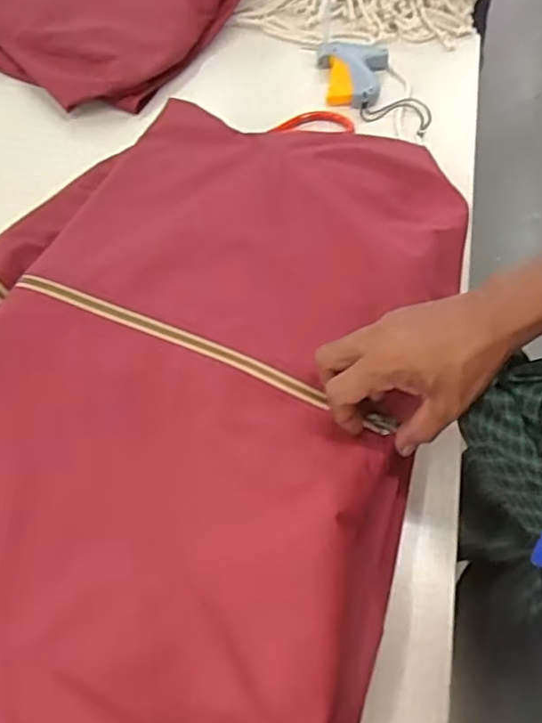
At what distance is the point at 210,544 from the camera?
399 mm

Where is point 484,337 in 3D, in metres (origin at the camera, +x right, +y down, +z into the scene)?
(0.136, -0.016, 0.386)

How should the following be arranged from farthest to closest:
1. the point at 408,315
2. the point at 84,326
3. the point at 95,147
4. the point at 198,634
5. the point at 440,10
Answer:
the point at 440,10, the point at 95,147, the point at 84,326, the point at 408,315, the point at 198,634

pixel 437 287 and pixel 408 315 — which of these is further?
pixel 437 287

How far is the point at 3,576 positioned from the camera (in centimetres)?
38.1

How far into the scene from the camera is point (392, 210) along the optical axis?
21.85 inches

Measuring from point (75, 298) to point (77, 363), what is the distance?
59 mm

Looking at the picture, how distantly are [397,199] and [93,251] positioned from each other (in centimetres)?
28.2

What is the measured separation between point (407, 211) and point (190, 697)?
417mm

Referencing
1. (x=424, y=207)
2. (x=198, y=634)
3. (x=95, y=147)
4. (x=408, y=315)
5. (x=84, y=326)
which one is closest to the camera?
(x=198, y=634)

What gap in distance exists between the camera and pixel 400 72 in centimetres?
78.9

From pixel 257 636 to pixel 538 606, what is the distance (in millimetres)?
188

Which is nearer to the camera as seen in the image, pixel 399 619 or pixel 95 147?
pixel 399 619

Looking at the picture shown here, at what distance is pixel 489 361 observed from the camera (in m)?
0.391

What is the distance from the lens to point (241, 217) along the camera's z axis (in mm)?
543

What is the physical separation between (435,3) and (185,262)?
0.628 metres

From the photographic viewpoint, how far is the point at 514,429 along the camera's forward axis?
15.60 inches

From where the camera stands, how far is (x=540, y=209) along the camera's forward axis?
1729 mm

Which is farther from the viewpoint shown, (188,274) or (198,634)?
(188,274)

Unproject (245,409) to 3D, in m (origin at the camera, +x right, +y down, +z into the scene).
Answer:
(-0.019, 0.034, 0.454)

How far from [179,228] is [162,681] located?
34.6cm

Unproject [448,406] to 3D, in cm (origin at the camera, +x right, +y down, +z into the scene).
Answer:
(11.9, 2.9, 41.3)

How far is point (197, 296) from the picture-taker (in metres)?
0.497
